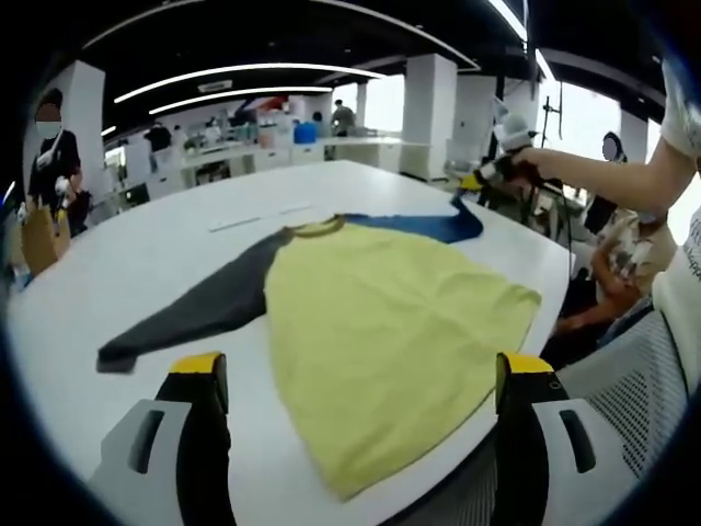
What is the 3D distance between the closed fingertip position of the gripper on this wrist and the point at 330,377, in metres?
0.105

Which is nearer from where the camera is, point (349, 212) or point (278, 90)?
point (349, 212)

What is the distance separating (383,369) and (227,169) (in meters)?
4.895

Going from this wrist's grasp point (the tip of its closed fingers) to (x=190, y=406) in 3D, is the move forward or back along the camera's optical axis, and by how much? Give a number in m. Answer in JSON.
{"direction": "back", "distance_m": 0.069}

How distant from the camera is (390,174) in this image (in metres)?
0.925

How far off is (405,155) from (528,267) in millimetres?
3944

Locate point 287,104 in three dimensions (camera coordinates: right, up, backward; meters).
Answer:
(-1.863, 3.952, -4.795)

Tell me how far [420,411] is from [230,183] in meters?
0.978

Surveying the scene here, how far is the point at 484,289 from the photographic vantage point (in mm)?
316

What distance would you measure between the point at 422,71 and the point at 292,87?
140.07 inches

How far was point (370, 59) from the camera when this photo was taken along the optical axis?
353.0 centimetres

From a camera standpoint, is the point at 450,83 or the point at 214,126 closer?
the point at 450,83

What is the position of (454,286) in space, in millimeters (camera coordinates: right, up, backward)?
(138, -41, -323)

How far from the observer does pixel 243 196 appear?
0.657 m

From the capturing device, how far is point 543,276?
34.6cm

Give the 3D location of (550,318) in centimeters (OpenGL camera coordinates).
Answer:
(28.7, -8.9, -25.5)

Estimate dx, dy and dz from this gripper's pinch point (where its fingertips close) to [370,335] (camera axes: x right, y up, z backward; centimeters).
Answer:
(1.4, -3.5, -12.5)

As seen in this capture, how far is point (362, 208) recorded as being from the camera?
572mm

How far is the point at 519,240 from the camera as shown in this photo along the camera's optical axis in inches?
18.65

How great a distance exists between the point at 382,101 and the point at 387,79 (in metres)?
0.580

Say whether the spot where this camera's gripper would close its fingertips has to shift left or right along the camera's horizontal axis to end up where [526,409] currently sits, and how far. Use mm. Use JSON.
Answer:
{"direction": "right", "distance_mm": 61}

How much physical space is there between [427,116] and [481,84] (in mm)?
1553

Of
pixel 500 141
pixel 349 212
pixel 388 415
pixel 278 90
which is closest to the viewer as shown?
pixel 388 415

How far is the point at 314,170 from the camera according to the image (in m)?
0.962

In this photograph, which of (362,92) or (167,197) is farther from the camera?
(362,92)

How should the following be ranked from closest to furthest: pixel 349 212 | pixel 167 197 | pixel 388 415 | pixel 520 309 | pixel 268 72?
pixel 388 415
pixel 520 309
pixel 349 212
pixel 167 197
pixel 268 72

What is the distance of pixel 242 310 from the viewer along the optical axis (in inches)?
10.34
